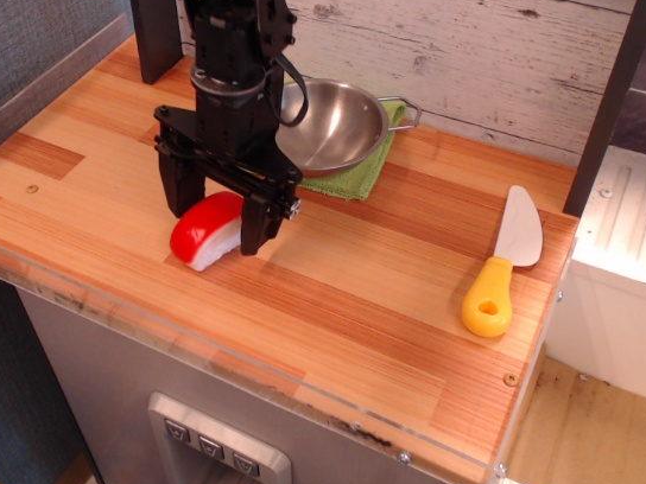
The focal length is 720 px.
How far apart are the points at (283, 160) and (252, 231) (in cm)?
4.7
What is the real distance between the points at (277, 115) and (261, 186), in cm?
4.6
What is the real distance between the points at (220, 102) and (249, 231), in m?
0.081
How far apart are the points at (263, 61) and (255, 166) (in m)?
0.059
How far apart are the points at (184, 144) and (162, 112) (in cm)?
2.3
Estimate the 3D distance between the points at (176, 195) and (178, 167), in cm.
2.0
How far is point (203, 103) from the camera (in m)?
0.388
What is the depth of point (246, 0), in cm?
36.8
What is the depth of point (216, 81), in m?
0.372
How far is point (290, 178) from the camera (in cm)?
38.9
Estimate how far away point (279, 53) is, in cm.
37.9
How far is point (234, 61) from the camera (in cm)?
36.0
